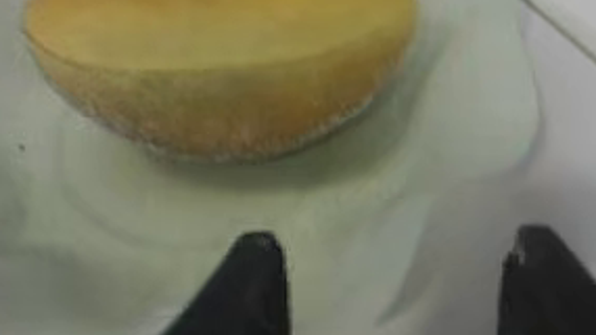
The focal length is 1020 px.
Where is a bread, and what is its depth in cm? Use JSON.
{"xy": [212, 51], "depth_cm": 29.8}
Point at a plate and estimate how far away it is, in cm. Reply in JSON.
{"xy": [57, 241], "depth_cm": 31.7}
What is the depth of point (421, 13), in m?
0.345
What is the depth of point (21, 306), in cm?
27.6
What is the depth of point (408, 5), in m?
0.319
